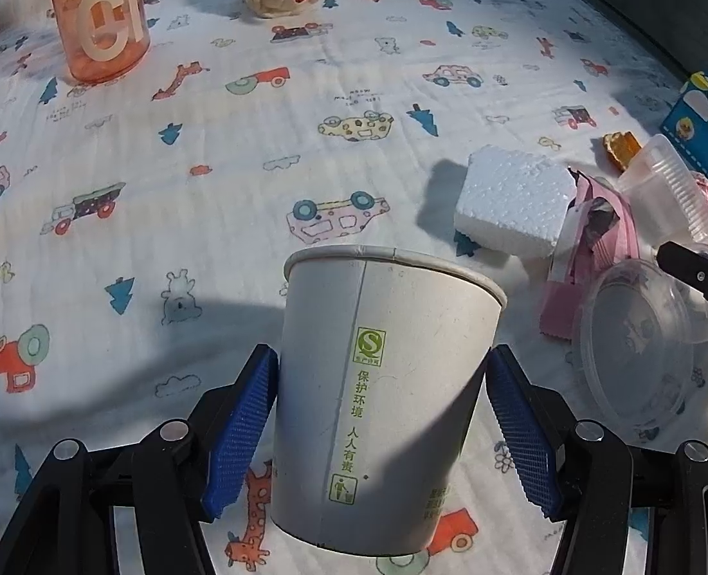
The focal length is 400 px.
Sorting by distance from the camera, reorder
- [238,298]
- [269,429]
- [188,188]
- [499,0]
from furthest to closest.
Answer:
[499,0], [188,188], [238,298], [269,429]

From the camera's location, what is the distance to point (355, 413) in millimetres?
94

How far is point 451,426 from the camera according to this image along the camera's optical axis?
101 millimetres

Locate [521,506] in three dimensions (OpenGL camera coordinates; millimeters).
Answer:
(73, -102, -150)

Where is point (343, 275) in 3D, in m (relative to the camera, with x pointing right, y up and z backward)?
(-0.003, 0.003, -0.101)

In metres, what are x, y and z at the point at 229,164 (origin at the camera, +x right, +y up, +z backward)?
(-0.072, 0.068, -0.212)

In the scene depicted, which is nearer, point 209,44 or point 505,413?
point 505,413

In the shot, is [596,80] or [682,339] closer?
[682,339]

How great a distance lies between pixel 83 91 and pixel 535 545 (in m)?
0.40

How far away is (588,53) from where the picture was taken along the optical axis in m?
0.36

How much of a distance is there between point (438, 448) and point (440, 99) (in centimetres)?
24.9

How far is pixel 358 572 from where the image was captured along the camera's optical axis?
132mm

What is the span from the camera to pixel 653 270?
21.6 centimetres

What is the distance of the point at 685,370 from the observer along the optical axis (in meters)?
0.19

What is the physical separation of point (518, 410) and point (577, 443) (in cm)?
2.1

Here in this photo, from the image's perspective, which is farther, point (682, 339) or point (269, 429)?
point (682, 339)

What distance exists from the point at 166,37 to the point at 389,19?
20.9 cm

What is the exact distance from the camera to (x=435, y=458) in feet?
0.32

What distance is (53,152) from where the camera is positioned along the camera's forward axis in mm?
199

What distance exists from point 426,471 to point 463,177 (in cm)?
18.5

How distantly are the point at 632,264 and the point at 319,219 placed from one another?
191mm

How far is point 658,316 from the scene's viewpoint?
204mm

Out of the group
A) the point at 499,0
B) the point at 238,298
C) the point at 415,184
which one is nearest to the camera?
the point at 238,298
